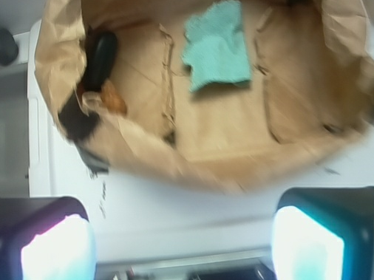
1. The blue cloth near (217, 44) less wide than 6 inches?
yes
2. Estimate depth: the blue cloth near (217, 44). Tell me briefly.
Looking through the camera, the blue cloth near (217, 44) is about 10.1 inches away.
